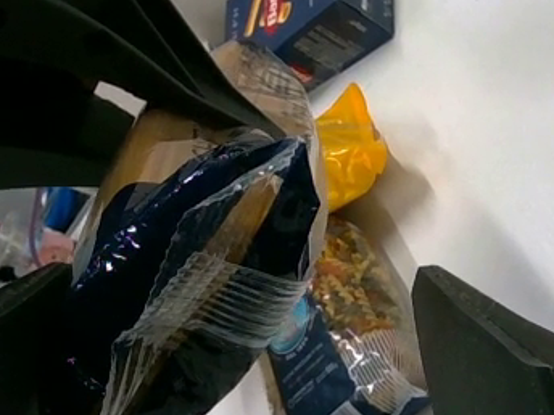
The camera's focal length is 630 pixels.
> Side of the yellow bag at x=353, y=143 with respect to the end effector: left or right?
Right.
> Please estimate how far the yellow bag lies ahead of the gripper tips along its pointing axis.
27.1 cm.
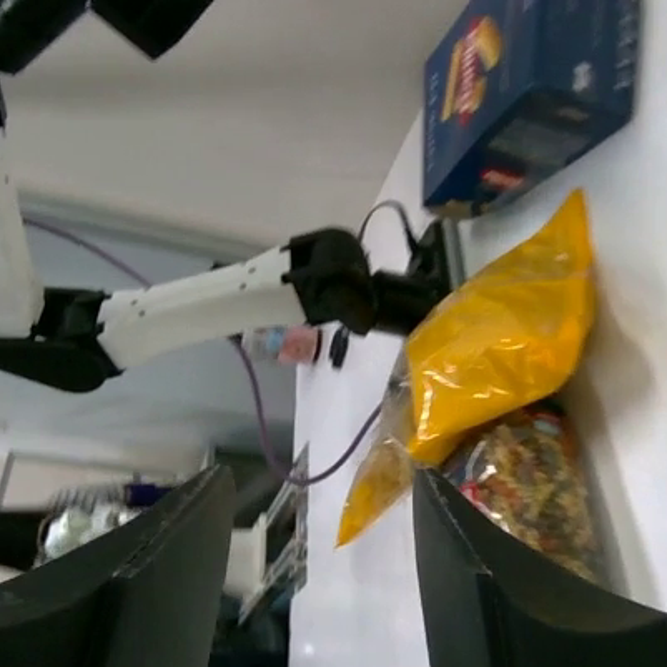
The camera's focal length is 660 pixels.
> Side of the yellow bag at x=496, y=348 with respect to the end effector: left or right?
Right.
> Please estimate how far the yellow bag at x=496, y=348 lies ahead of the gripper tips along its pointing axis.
18.4 cm.
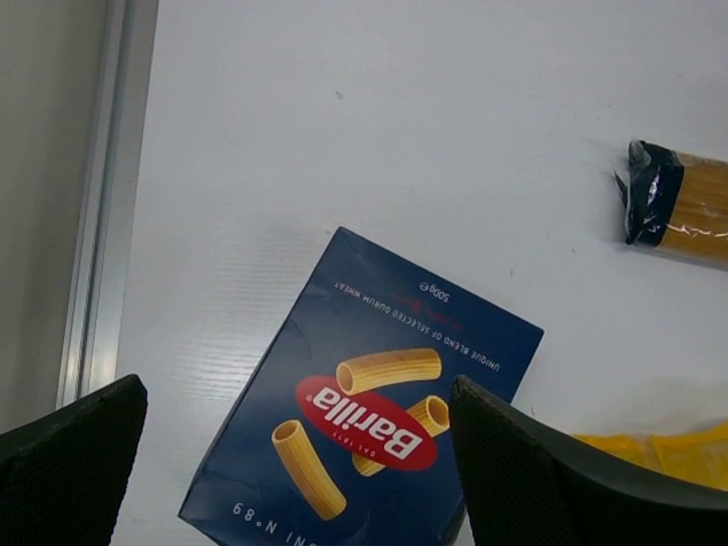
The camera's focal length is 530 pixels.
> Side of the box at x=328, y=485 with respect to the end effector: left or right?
Right.
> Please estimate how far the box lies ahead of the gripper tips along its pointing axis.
3.6 cm.
